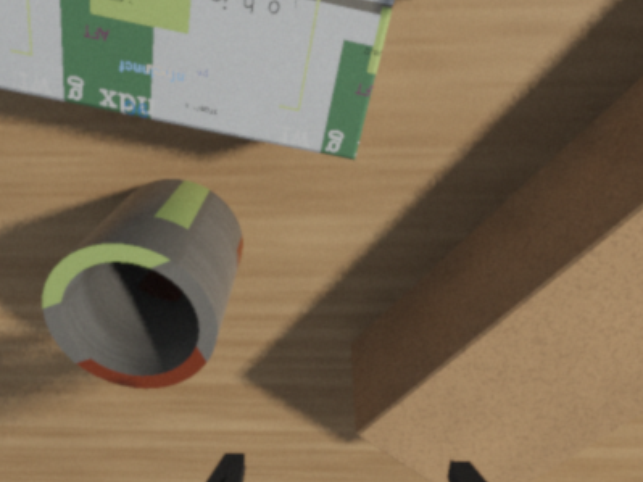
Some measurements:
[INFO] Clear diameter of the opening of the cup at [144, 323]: 37 millimeters
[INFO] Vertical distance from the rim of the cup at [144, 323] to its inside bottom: 48 millimeters
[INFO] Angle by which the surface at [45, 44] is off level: 0 degrees
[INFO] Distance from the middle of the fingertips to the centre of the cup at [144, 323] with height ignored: 58 millimeters
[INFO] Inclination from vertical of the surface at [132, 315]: 1 degree
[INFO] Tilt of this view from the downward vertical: 26 degrees
